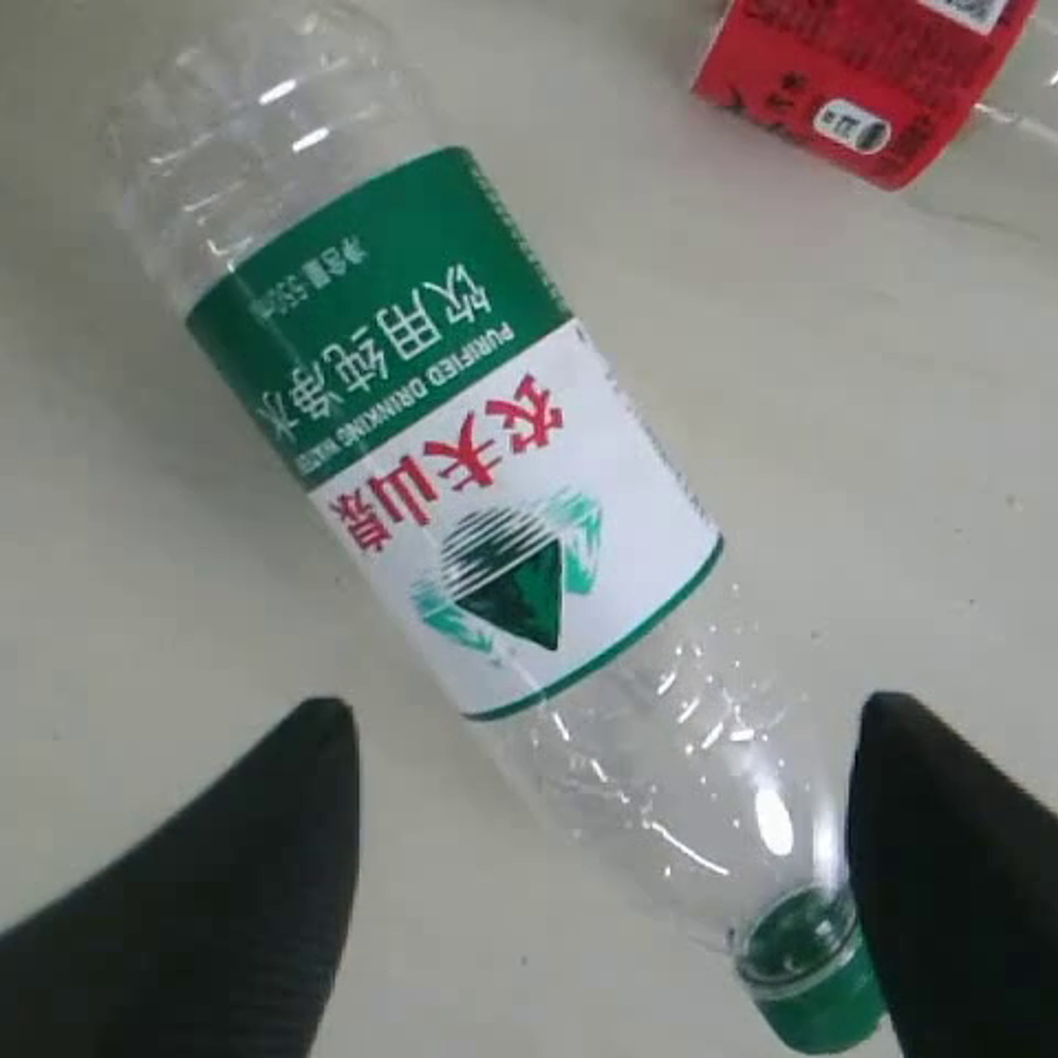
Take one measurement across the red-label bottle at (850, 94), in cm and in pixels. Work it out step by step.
Physical span: about 5.3 cm
Edges: (697, 94), (984, 94)
Span in the image = 984 - 697 = 287 px
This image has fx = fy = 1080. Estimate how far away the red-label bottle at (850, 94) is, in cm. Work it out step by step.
Distance = focal length * physical span / span in the image = 1080 * 5.3 / 287 = 19.9 cm
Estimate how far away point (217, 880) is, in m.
0.080
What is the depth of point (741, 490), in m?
0.245
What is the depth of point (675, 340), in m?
0.240
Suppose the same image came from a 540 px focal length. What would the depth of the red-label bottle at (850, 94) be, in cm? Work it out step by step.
Distance = focal length * physical span / span in the image = 540 * 5.3 / 287 = 10.0 cm
